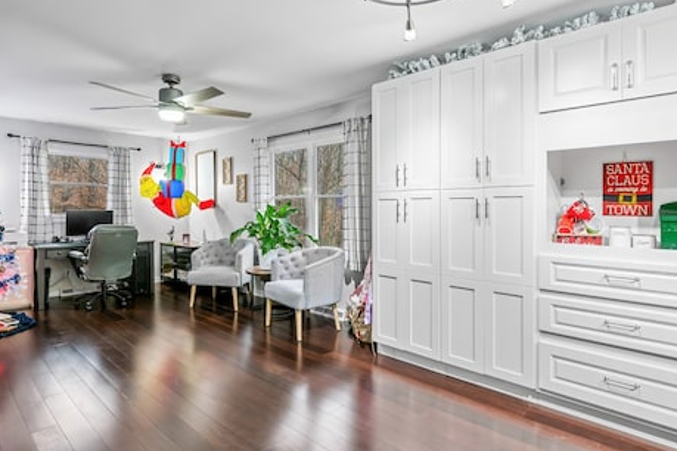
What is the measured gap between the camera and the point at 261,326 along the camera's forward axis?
4602 mm

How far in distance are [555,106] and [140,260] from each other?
552 cm

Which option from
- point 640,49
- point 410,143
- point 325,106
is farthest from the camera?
point 325,106

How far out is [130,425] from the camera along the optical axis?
248 cm

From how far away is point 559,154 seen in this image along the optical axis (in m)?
3.04

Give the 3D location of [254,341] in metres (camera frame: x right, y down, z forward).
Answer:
(-0.83, 1.11, 4.09)

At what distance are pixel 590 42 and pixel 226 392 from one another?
326 cm

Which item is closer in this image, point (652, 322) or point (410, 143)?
point (652, 322)

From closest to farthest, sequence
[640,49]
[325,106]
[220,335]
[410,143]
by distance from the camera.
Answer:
[640,49], [410,143], [220,335], [325,106]

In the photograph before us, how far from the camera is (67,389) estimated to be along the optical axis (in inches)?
115

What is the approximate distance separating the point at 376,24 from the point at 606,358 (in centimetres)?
251

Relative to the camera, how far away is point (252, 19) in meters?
2.66

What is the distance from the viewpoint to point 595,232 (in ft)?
9.47

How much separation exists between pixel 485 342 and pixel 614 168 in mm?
1461

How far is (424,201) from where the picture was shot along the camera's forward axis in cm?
335

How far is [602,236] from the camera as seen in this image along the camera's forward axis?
2.92 meters

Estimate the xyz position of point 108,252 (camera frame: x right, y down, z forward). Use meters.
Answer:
(-2.88, 0.33, 5.10)

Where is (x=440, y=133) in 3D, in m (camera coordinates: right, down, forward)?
(0.77, -0.72, 3.24)

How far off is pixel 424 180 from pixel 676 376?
187 cm

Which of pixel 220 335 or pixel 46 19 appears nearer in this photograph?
pixel 46 19

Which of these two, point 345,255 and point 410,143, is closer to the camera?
point 410,143

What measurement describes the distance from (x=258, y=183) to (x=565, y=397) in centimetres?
424

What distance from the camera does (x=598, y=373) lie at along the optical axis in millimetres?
2648
